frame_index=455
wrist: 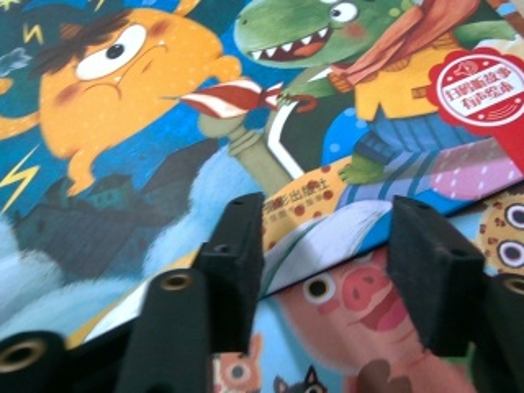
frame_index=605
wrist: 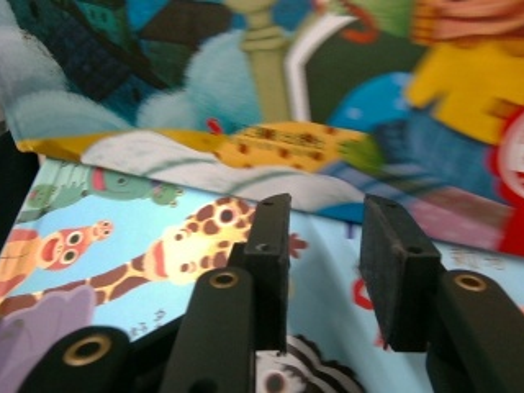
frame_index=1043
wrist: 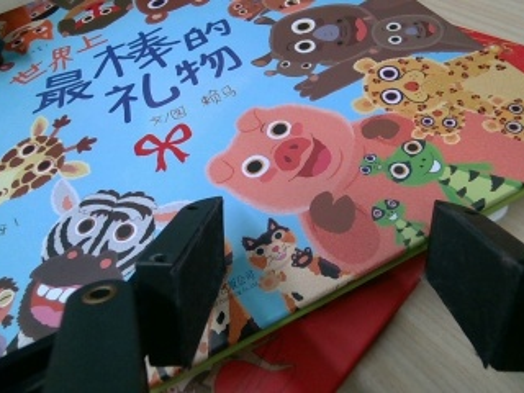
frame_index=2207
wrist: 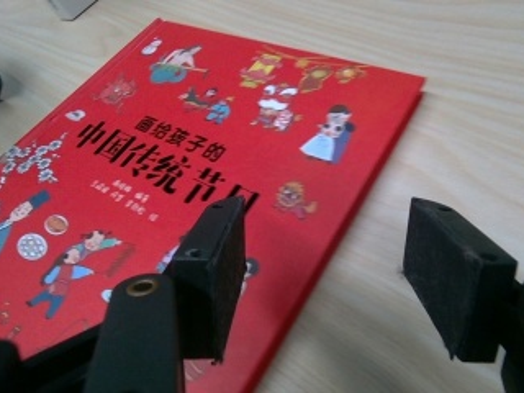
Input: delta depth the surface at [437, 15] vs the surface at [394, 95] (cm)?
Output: The surface at [437, 15] is farther by 3.6cm.
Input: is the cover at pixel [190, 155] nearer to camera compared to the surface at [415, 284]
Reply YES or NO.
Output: NO.
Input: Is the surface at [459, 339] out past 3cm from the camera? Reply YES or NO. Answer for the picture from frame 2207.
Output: YES.
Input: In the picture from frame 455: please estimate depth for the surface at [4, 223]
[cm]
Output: 17.0cm or so.
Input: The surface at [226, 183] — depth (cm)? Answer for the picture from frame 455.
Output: It's about 15.8cm away.
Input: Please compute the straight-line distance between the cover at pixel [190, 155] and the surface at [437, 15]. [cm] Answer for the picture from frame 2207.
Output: About 15.2cm apart.
